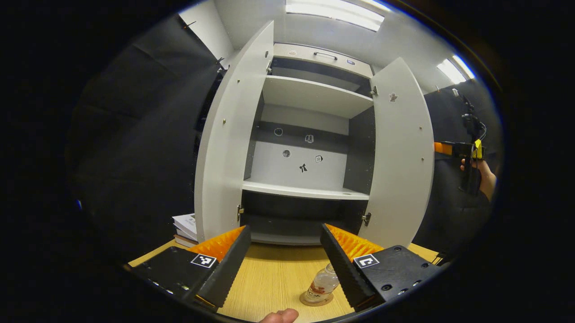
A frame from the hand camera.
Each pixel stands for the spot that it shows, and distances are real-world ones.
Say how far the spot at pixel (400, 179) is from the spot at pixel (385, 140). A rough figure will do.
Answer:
Approximately 17 centimeters.
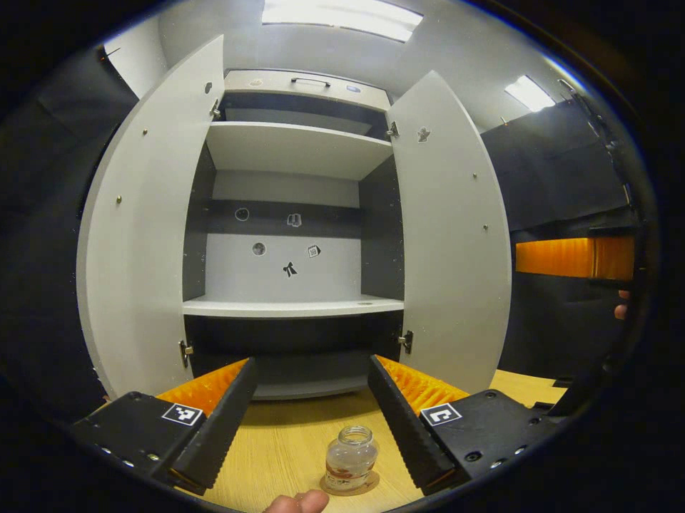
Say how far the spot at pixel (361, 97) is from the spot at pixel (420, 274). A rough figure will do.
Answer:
Approximately 57 centimeters.
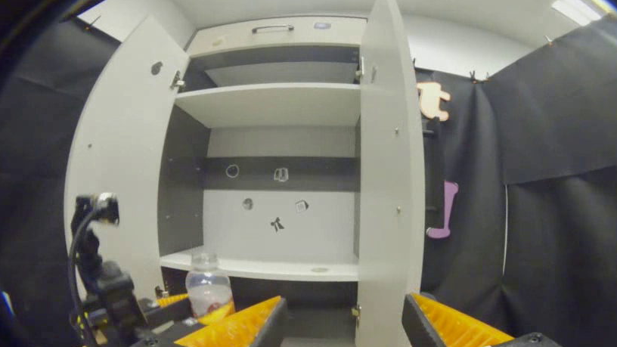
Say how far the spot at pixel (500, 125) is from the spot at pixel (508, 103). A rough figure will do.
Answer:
Approximately 13 centimeters.
